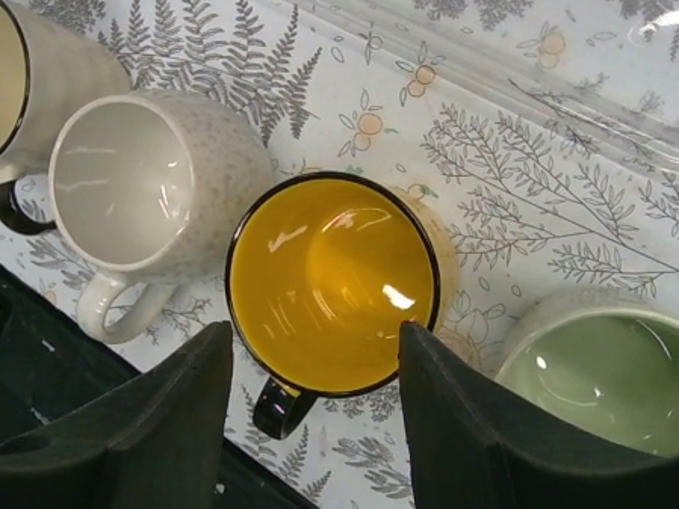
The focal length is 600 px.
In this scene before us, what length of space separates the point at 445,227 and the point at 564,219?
0.056 meters

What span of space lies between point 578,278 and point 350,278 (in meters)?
0.111

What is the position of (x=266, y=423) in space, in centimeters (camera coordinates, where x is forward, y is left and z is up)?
(25.4, 3.1, -7.3)

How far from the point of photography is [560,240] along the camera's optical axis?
0.284 m

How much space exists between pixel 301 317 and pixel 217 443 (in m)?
0.156

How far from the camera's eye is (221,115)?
276 mm

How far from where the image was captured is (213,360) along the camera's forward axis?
12.2 cm

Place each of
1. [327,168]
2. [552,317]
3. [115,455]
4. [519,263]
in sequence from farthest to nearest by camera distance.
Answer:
1. [327,168]
2. [519,263]
3. [552,317]
4. [115,455]

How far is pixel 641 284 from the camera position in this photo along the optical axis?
0.902 feet

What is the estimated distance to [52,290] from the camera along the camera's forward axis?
1.243 feet

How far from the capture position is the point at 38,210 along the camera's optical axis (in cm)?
37.9

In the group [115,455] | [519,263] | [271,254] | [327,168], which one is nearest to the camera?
[115,455]

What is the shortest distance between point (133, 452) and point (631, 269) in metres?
0.259

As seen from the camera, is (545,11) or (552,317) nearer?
(552,317)

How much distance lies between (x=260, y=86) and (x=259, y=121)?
1.9 centimetres

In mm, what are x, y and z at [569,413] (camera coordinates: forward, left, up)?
(286, -110, -76)

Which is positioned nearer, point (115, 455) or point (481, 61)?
point (115, 455)

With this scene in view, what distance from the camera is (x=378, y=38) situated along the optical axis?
306mm

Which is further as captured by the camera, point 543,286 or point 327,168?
point 327,168

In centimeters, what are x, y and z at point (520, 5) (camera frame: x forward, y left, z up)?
(28.4, -8.6, 11.9)

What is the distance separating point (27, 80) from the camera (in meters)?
0.269

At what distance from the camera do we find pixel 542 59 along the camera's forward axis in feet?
0.928

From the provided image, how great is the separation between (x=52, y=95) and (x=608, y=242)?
274 millimetres
